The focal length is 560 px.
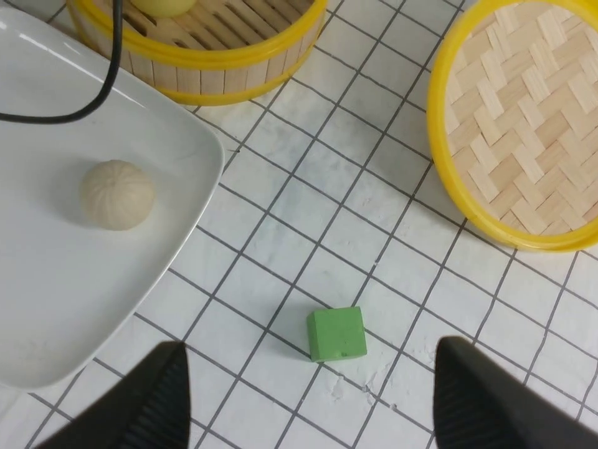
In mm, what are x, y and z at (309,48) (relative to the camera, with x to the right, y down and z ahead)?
(9, -152, 493)

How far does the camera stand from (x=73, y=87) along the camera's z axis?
1.488 ft

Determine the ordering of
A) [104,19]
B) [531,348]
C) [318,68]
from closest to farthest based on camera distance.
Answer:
[104,19] → [531,348] → [318,68]

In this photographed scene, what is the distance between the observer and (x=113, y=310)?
1.317 feet

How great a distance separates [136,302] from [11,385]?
0.095 m

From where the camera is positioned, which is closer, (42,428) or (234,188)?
(42,428)

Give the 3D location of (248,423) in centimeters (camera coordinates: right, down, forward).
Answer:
(-3.6, 14.0, 39.6)

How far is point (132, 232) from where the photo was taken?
0.425 metres

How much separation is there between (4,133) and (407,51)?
0.352 m

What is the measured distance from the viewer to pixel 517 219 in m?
0.465

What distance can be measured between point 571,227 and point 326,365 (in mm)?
224

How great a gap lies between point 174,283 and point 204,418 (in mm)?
100

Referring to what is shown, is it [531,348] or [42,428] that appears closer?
[42,428]

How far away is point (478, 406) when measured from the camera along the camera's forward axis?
0.299 ft

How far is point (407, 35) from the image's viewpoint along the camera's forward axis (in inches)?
21.14

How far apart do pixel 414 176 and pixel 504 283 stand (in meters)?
0.115

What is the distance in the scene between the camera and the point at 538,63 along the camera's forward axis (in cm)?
49.3

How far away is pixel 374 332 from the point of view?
43.4cm

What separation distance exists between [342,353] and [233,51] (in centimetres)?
23.4

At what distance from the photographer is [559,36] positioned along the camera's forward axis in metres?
0.491

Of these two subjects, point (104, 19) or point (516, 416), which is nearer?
point (516, 416)

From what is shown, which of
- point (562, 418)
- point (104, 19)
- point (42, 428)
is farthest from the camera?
point (104, 19)

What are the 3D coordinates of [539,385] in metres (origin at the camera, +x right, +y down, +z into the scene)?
(0.186, 0.124, 0.441)
